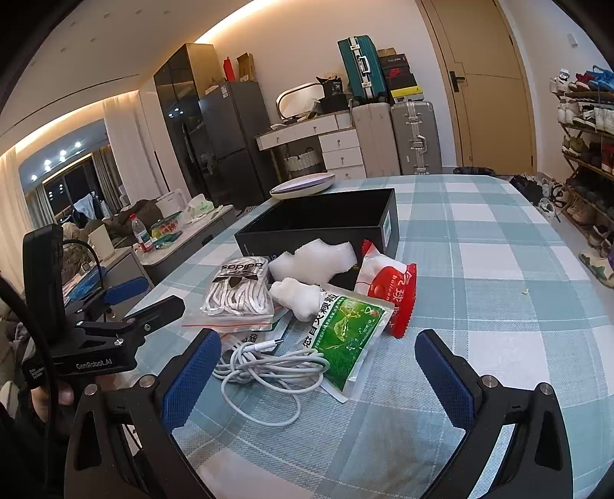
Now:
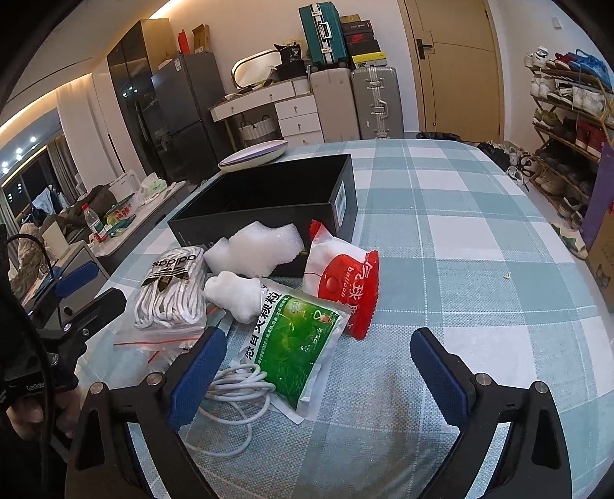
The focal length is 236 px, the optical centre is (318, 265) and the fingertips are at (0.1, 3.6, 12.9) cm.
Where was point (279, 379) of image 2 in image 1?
[331, 362]
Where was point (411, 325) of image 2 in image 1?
[441, 328]
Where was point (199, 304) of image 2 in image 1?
[267, 300]
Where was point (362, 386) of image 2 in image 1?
[398, 374]
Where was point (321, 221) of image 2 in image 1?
[371, 241]
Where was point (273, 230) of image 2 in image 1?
[332, 246]
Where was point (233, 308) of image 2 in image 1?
[295, 307]
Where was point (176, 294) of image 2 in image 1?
[246, 290]
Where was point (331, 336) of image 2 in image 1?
[378, 327]
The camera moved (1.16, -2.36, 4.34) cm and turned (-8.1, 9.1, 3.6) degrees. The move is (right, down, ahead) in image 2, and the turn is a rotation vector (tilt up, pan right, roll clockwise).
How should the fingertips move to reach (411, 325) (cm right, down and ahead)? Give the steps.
Same point in image 1: (441, 328)
Lens distortion: too large to triangulate
Depth by eye ~ 17.3 cm
Right of the camera ~ 7.5 cm
Down from the camera ~ 4.7 cm
Offset = (right, down, depth) - fingertips = (7.5, 4.7, 17.3) - (0.1, 3.6, 12.9) = (7.4, 1.1, 4.4) cm
Is that point where the fingertips would close? no
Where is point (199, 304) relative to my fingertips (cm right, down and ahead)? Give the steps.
Same point in image 1: (267, 300)
Lens distortion: too large to triangulate
Depth by eye ~ 16.2 cm
Right of the camera ~ -9.0 cm
Down from the camera ~ 3.0 cm
Offset = (right, down, depth) - fingertips = (-9.0, 3.0, 16.2) - (0.1, 3.6, 12.9) = (-9.1, -0.6, 3.3) cm
Is that point where the fingertips would close? no
